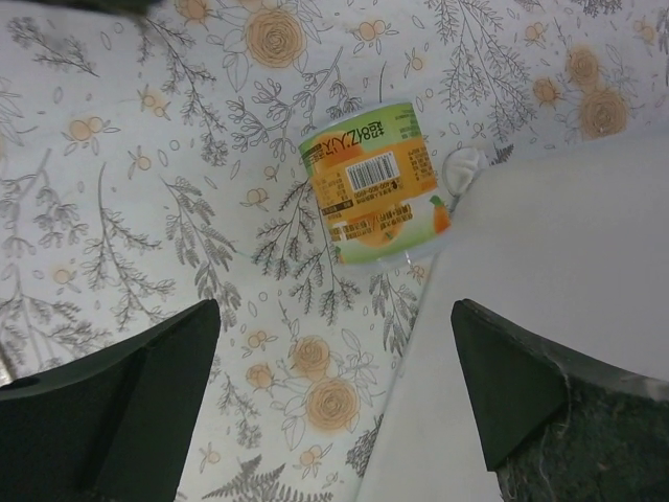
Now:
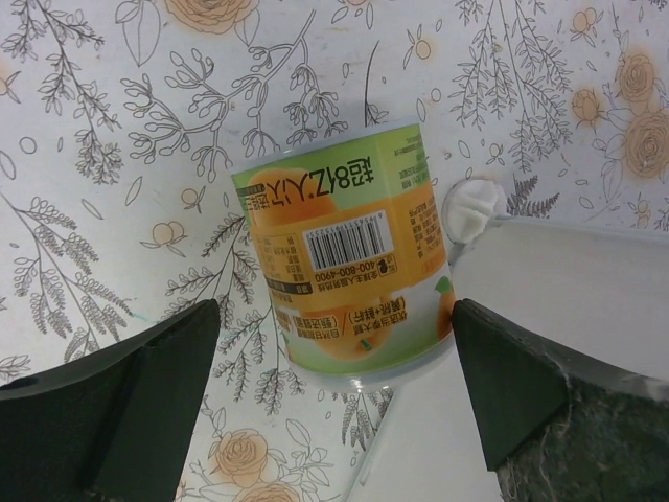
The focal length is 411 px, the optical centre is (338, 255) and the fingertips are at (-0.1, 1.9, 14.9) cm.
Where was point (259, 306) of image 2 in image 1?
[318, 244]
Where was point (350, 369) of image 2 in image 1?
[381, 253]
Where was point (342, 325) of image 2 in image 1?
[373, 224]
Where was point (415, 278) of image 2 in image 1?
[415, 193]
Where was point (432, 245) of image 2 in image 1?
[425, 174]
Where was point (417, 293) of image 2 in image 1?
[418, 202]
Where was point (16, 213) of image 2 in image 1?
[167, 187]
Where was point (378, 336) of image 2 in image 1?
[396, 229]
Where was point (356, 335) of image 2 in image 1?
[382, 229]
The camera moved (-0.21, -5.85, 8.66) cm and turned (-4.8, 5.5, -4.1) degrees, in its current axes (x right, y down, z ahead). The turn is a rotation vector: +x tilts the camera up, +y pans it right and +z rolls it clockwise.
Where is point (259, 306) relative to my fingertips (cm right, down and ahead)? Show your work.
Same point in image 1: (318, 244)
Lens distortion: small
Corrected for the turn = (318, 244) rotated by (4.8, -5.5, 4.1) degrees = (280, 206)
Parallax in y = 206 - 306 = -100 px
Pixels from centre = 206 - 255 = -49 px
Depth = (focal length * move down - pixels from centre * move ahead) / parallax = (411 * (-5.85) - (-49) * 8.66) / (-100) = (-2404.35 - (-424.34)) / (-100) = -1980.01 / (-100) = 19.8 cm
Right of the camera = (x - centre x) * depth / focal length = (259 - 338) * 19.8 / 411 = -3.8 cm
Down from the camera = (y - centre y) * depth / focal length = (306 - 255) * 19.8 / 411 = 2.5 cm
From the fingertips = (right, down, depth) - fingertips = (-3.8, 2.5, 19.8) - (-0.1, 1.9, 14.9) = (-3.7, 0.6, 4.9) cm
Between the fingers? no
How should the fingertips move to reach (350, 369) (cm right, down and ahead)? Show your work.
Same point in image 1: (381, 253)
Lens distortion: small
Corrected for the turn = (381, 253) rotated by (4.8, -5.5, 4.1) degrees = (343, 220)
Parallax in y = 220 - 369 = -149 px
Pixels from centre = 220 - 255 = -35 px
Depth = (focal length * move down - pixels from centre * move ahead) / parallax = (411 * (-5.85) - (-35) * 8.66) / (-149) = (-2404.35 - (-303.1)) / (-149) = -2101.25 / (-149) = 14.1 cm
Right of the camera = (x - centre x) * depth / focal length = (350 - 338) * 14.1 / 411 = 0.4 cm
Down from the camera = (y - centre y) * depth / focal length = (369 - 255) * 14.1 / 411 = 3.9 cm
From the fingertips = (right, down, depth) - fingertips = (0.4, 3.9, 14.1) - (-0.1, 1.9, 14.9) = (0.5, 2.0, -0.8) cm
Between the fingers? yes
